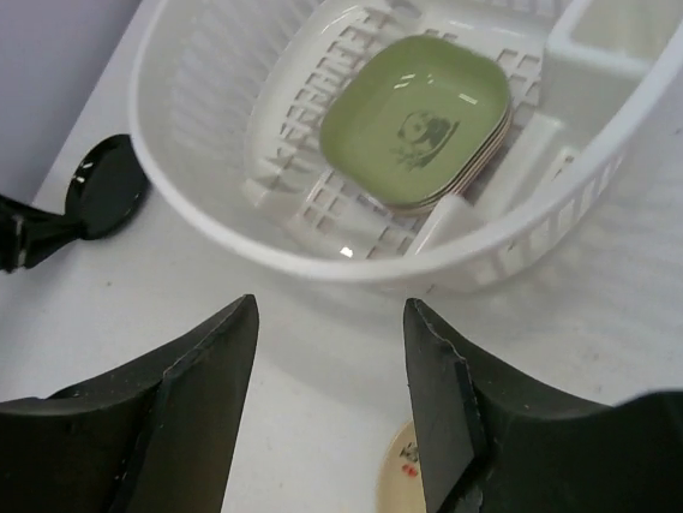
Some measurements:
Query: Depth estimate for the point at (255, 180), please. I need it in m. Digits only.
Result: 0.483
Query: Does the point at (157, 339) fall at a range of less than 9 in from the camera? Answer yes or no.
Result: No.
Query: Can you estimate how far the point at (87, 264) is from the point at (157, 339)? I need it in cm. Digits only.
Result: 17.5
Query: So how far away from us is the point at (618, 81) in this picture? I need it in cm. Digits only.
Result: 28.4
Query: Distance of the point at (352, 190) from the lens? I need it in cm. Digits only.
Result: 45.8
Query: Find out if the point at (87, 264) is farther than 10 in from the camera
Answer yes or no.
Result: Yes.
